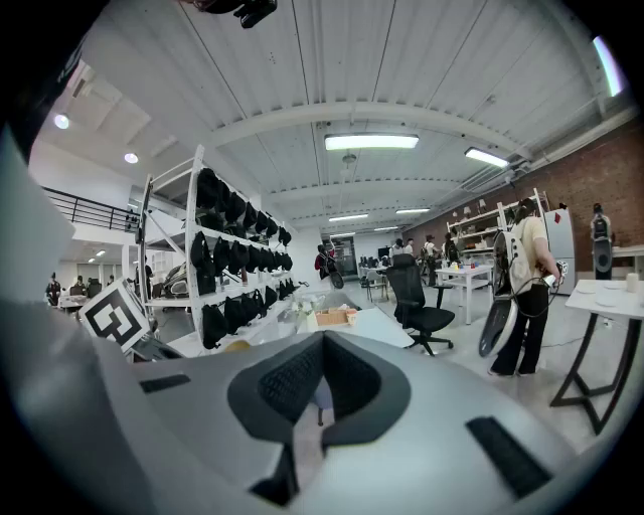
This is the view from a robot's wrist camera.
Which is nearer in depth, the surface at x=236, y=218 or the surface at x=341, y=125? Answer in a sentence. In the depth comparison of the surface at x=236, y=218 and the surface at x=341, y=125, the closer one is the surface at x=236, y=218.
Of the surface at x=422, y=169 and the surface at x=197, y=212, which sits deeper in the scene? Answer in a sentence. Between the surface at x=422, y=169 and the surface at x=197, y=212, the object deeper in the scene is the surface at x=422, y=169.
Give me the depth of the surface at x=254, y=158. Answer in a sentence. From the viewpoint of this photo, the surface at x=254, y=158 is 2.08 m away.
What depth would a depth sensor at the camera report for the surface at x=347, y=192? Answer in a sentence. The surface at x=347, y=192 is at a depth of 3.49 m.
i need the depth for the surface at x=273, y=201
Answer in a sentence. Looking through the camera, the surface at x=273, y=201 is about 3.43 m away.
Distance between the surface at x=254, y=158 and the surface at x=422, y=169 please
Answer in a sentence. From the surface at x=254, y=158 to the surface at x=422, y=169 it is 3.37 m.
